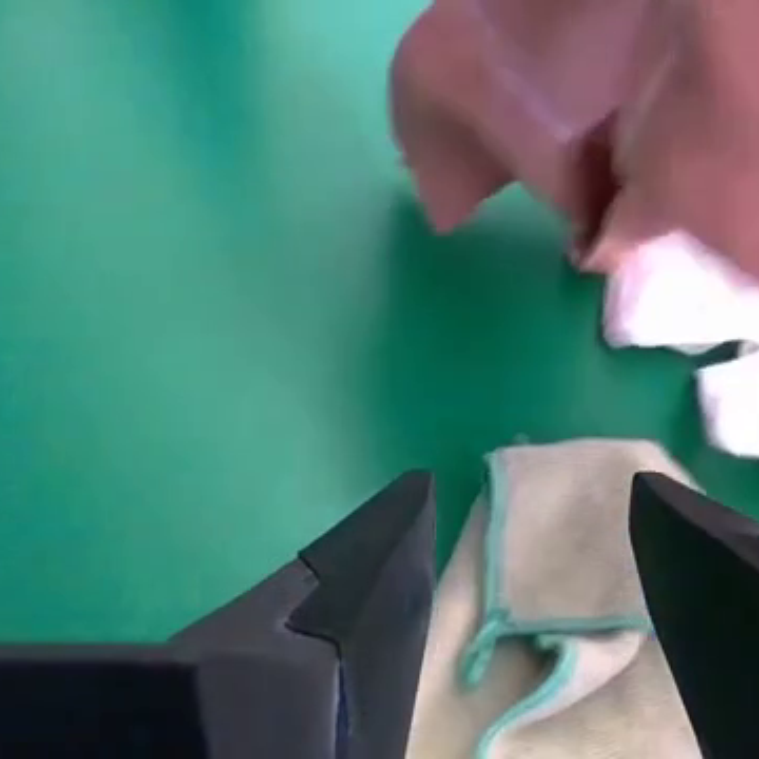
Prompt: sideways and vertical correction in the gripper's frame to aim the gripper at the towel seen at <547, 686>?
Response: Right by 0.013m and down by 0.119m.

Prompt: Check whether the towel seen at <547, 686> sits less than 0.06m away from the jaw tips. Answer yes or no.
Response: No.

